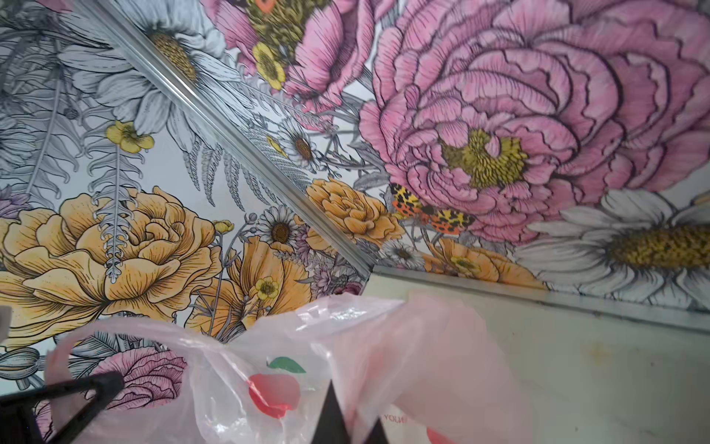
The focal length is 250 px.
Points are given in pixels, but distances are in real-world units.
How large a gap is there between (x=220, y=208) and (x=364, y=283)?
452 millimetres

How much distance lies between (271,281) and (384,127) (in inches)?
18.17

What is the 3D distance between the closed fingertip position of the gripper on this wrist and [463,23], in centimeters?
27.3

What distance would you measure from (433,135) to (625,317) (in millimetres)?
392

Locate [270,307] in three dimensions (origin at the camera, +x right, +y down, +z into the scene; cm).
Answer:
(-20.3, 18.4, 64.4)

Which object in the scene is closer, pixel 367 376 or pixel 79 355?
pixel 367 376

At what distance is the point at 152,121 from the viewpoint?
0.485 metres

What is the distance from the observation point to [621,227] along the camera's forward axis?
288 millimetres

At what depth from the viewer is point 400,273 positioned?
27.89 inches

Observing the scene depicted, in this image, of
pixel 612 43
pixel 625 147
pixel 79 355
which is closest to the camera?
pixel 612 43

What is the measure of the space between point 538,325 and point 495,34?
17.14 inches

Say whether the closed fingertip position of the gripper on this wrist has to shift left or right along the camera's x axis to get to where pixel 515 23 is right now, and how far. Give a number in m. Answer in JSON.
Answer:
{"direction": "right", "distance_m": 0.135}

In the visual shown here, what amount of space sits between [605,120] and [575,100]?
0.104ft

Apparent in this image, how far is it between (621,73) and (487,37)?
0.104 meters

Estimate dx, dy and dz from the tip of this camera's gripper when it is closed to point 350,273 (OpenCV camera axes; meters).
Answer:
(0.003, 0.075, 0.687)

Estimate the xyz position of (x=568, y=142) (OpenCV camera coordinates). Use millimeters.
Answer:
(220, -83, 249)

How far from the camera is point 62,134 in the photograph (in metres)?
0.416

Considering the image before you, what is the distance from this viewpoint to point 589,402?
346 millimetres

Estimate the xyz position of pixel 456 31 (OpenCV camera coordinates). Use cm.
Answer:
(9.8, -17.0, 22.6)

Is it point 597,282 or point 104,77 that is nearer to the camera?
point 597,282

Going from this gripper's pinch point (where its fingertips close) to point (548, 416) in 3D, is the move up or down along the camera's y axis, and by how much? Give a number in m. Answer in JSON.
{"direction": "down", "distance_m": 0.202}

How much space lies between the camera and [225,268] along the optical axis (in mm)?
575

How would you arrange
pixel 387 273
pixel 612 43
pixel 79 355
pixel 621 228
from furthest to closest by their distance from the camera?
1. pixel 387 273
2. pixel 79 355
3. pixel 621 228
4. pixel 612 43

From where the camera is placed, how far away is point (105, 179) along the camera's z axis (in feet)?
1.468

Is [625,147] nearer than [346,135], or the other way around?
[625,147]

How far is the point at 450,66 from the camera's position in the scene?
0.250 meters

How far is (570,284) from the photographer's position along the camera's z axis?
1.329 feet
